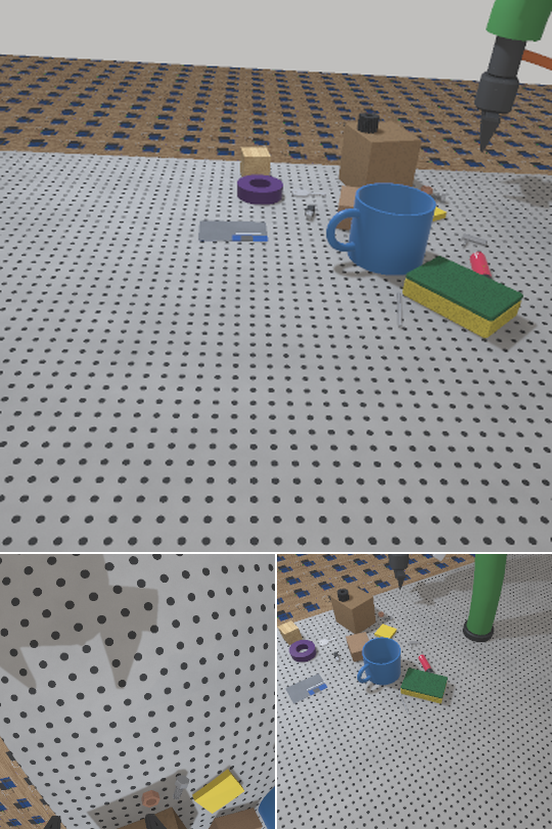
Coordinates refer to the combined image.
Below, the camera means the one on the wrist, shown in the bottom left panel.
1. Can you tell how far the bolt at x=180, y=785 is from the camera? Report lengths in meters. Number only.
0.192
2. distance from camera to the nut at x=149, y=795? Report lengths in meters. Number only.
0.200
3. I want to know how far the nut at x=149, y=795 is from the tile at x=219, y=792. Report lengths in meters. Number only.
0.080
